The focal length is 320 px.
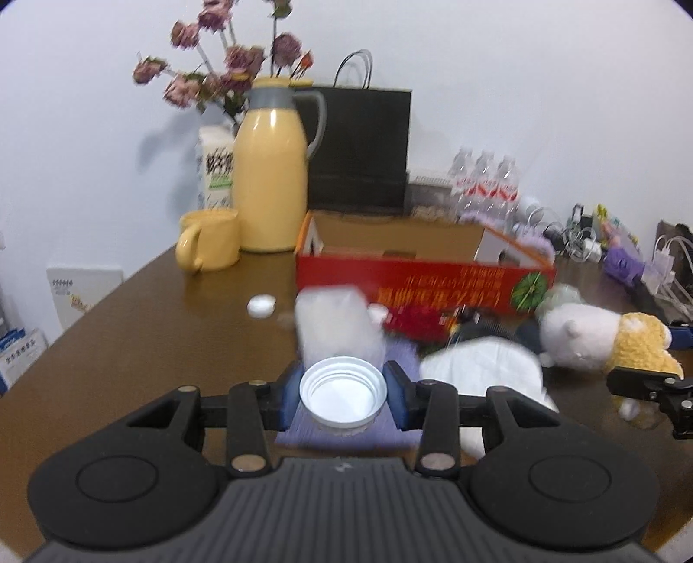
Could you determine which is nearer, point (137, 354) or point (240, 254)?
point (137, 354)

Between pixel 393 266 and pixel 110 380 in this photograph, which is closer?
pixel 110 380

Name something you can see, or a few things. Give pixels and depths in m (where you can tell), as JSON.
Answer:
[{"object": "white open-mouthed bottle", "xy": [342, 386]}, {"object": "red box", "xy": [425, 277], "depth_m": 0.349}]

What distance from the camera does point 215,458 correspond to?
178 mm

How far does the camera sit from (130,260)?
846mm

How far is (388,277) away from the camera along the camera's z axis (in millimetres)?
347

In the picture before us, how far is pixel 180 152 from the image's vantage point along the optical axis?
0.73 metres

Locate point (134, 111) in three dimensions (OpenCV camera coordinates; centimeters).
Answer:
(-59.6, -50.2, 66.8)

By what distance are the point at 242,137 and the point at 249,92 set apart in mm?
100

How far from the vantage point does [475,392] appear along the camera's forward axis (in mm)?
209

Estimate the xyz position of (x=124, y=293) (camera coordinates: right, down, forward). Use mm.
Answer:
(-312, 6, 383)

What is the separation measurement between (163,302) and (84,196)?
78.2cm

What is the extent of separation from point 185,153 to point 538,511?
92.0cm

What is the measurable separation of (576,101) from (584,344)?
2.907 ft

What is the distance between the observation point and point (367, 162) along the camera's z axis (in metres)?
0.65

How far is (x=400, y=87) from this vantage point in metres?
0.67

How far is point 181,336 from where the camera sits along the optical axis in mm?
305
